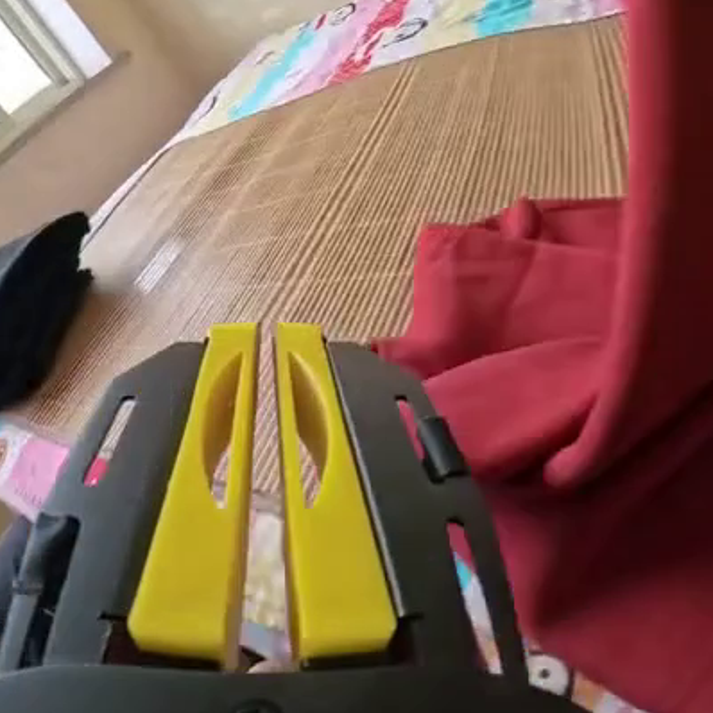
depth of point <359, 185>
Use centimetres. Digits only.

69

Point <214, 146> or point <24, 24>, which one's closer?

point <214, 146>

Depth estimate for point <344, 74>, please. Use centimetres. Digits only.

105

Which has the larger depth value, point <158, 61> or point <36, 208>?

point <158, 61>

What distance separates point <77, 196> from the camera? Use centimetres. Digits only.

156

